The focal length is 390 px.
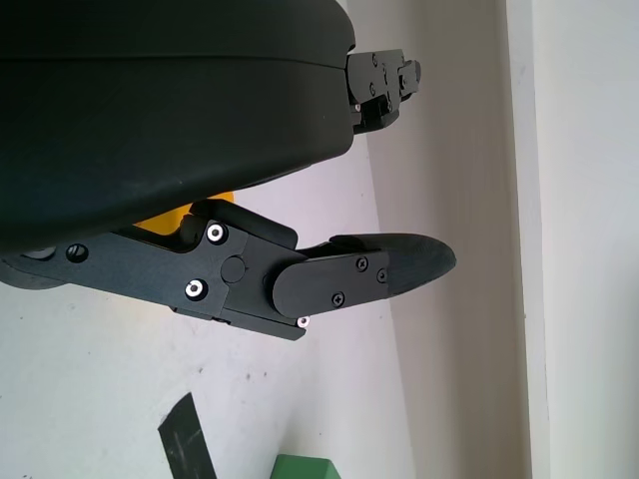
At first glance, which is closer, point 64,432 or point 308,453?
point 64,432

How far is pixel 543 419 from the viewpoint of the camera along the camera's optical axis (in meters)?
0.613

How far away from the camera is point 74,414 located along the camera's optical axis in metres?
0.163

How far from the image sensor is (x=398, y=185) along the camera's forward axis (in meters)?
0.586

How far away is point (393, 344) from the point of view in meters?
0.664

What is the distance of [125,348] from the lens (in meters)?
0.188

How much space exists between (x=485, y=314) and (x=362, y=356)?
0.224m

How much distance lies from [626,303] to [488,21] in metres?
0.410

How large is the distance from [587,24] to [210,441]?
1.846ft

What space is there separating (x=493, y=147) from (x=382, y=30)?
218 millimetres

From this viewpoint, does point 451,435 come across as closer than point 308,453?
No

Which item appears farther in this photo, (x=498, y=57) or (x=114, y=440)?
(x=498, y=57)

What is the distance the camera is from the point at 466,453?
699mm

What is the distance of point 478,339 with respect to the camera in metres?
0.620

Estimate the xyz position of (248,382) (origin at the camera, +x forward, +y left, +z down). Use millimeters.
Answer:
(280, 51, 106)

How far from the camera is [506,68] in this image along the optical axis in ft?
1.580

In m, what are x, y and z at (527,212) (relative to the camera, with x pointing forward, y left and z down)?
(0.524, -0.281, -0.032)
